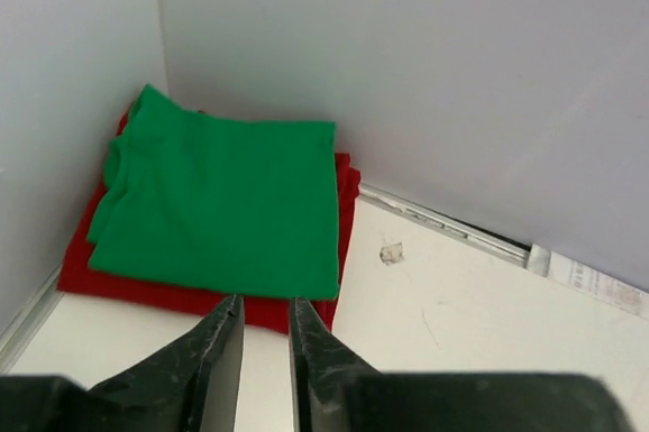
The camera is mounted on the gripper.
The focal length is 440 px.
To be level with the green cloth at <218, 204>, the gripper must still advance 20.6 cm.
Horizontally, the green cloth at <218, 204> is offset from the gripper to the left.
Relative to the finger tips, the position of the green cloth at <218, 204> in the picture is higher.
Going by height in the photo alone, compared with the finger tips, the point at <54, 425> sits lower.
